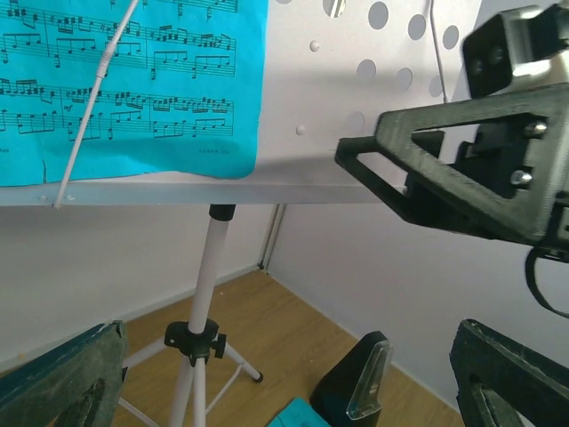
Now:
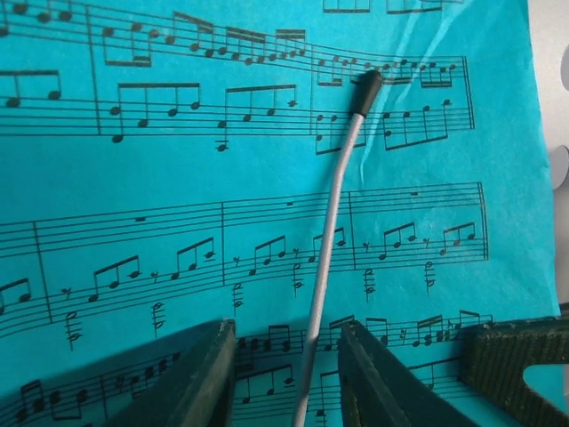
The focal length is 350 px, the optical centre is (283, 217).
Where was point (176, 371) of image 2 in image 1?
on the gripper
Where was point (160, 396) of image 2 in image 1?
on the gripper
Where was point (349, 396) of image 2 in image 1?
on the gripper
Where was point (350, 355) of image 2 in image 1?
on the gripper
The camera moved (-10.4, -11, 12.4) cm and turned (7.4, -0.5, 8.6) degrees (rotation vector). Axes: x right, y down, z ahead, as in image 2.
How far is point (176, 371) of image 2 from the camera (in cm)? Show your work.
Same point in image 1: it moves with the camera, so can't triangulate
Estimated depth ≈ 6.5 cm
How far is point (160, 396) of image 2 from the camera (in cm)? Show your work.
Same point in image 1: it moves with the camera, so can't triangulate
Estimated depth ≈ 5.7 cm
